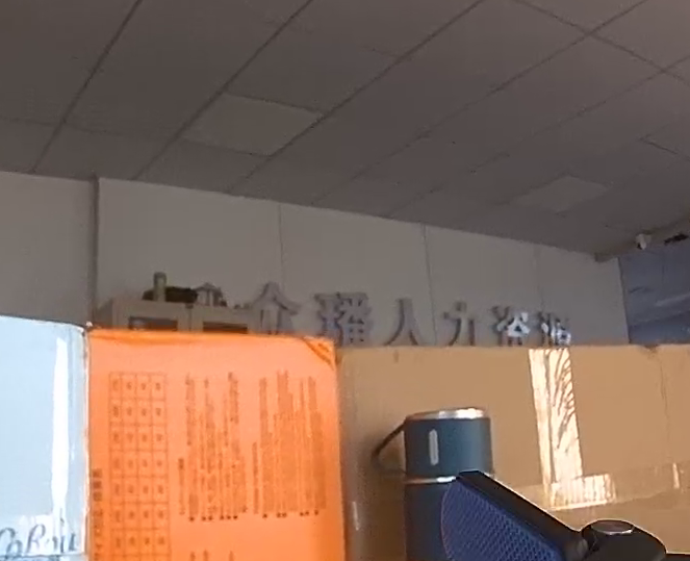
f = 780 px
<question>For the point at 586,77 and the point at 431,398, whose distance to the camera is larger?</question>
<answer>point at 586,77</answer>
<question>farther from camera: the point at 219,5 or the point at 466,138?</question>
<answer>point at 466,138</answer>
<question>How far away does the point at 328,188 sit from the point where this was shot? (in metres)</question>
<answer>4.72</answer>
